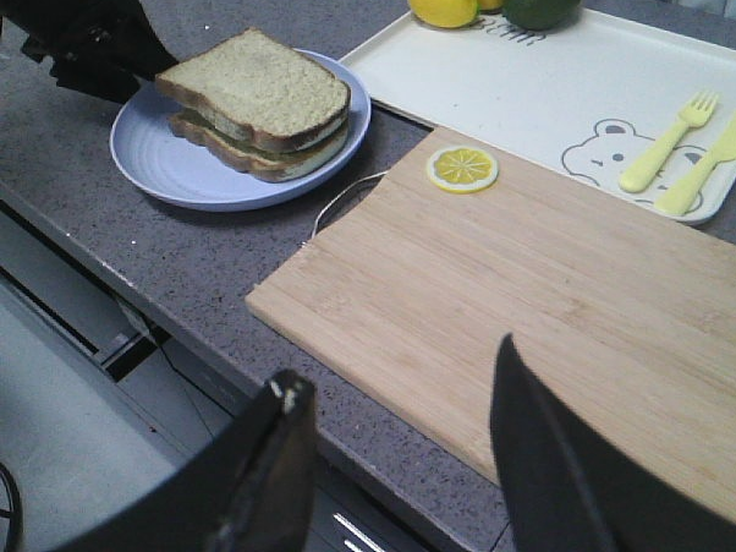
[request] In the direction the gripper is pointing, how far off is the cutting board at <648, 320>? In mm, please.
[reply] 247mm
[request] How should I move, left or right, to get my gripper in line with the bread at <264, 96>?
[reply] left
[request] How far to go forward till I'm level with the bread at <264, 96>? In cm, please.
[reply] 41.5cm
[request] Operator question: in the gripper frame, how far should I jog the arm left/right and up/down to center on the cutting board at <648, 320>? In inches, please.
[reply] right 6.3in, down 4.3in
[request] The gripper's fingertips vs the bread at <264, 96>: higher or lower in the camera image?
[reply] lower
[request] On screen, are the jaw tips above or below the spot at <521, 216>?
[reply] below
